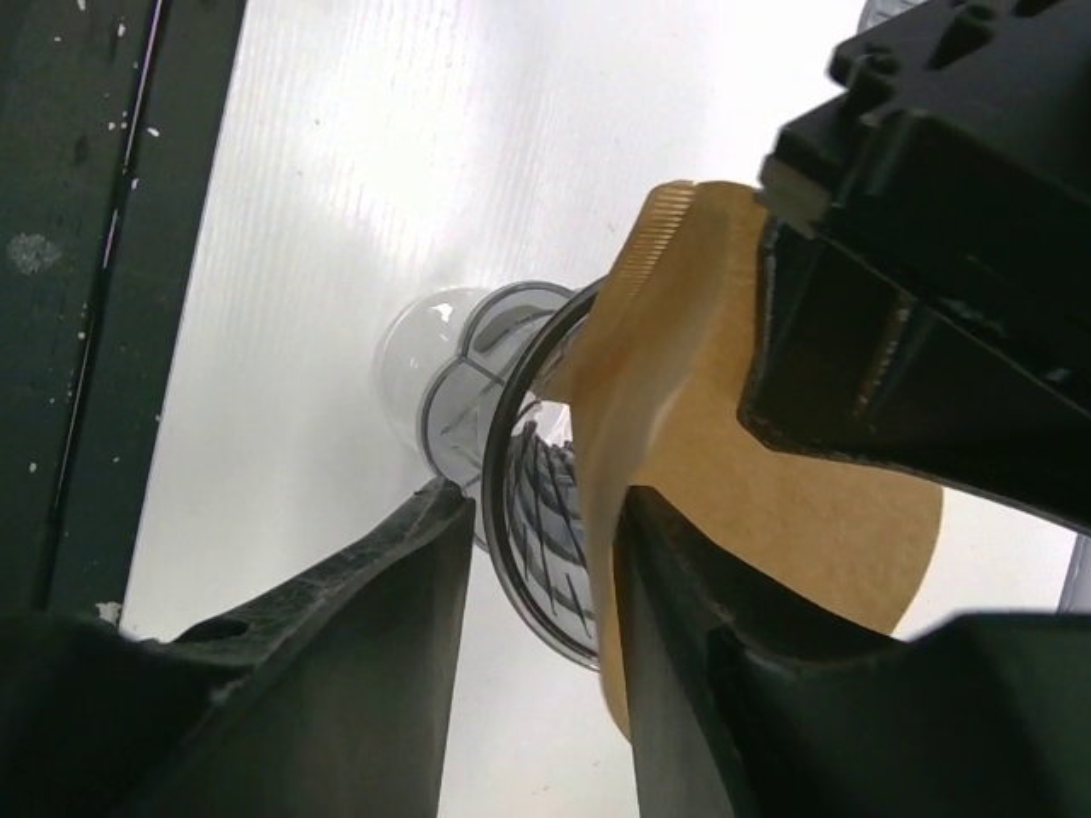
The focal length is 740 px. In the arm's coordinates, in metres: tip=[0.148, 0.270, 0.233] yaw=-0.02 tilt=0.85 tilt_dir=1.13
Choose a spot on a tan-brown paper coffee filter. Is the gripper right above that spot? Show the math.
Tan-brown paper coffee filter: at (832, 524)
Where the gripper would land: (350, 390)
Error right in the picture ≈ 0.059 m
Error up in the picture ≈ -0.008 m
Picture right, in the arm's axes = (cos(yaw), sin(yaw)) = (cos(-0.02), sin(-0.02)) = (1.000, -0.020)
Picture up, in the arm's axes = (-sin(yaw), cos(yaw)) = (0.020, 1.000)
Move = error right × picture right + error up × picture up = 0.059 × (1.000, -0.020) + (-0.008) × (0.020, 1.000) = (0.059, -0.009) m
Target = tip + move = (0.148, 0.270) + (0.059, -0.009) = (0.207, 0.261) m
Length of the move = √(0.059² + (-0.009)²) = 0.060 m
Lined up (within 0.02 m)? 0.060 ≥ 0.02, so no
